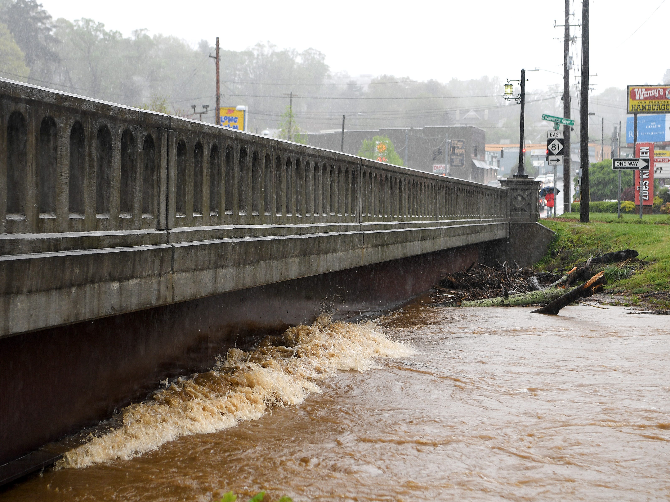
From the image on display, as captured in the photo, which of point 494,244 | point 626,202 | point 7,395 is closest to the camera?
point 7,395

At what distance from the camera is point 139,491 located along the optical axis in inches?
159

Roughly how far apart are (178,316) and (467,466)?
268 centimetres

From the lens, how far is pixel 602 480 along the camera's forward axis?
4.43m

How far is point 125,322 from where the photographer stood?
5164mm

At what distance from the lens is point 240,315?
699cm

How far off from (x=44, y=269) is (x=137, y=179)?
51.4 inches

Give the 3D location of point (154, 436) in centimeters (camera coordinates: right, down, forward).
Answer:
(-127, 131, 487)

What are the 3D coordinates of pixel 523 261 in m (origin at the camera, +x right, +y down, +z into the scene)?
(5.74, 0.31, 21.21)

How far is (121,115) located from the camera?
4864 mm

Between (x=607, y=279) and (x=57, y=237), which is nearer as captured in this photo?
(x=57, y=237)

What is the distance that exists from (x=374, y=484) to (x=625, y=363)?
15.5 feet

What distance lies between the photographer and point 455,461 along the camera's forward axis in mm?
4708

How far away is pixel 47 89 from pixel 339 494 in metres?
3.01

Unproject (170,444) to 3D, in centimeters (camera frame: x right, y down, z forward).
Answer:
(-114, 134, 480)

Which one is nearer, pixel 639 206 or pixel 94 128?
pixel 94 128

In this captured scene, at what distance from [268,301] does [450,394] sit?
2277mm

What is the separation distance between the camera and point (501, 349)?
28.5 ft

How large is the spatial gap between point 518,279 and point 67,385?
43.1 feet

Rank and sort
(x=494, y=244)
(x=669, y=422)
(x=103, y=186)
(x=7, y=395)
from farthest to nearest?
(x=494, y=244)
(x=669, y=422)
(x=103, y=186)
(x=7, y=395)

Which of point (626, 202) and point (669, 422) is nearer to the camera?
point (669, 422)

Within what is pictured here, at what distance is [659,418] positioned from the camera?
18.9ft

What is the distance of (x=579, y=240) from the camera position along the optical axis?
2023 cm
